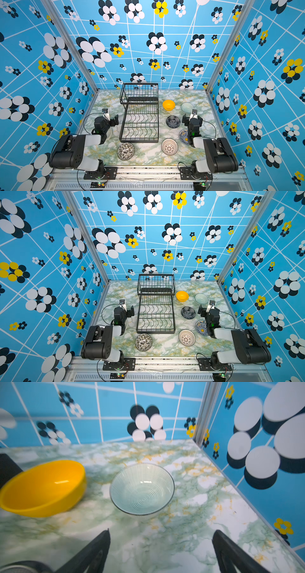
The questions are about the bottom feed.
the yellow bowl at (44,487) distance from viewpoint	210 mm.
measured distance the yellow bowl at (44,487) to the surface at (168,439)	426 mm.
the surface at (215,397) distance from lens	376 mm.
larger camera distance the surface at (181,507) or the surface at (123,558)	The surface at (181,507).
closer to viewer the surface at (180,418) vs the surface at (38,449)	The surface at (38,449).
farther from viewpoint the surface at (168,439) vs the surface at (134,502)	The surface at (168,439).
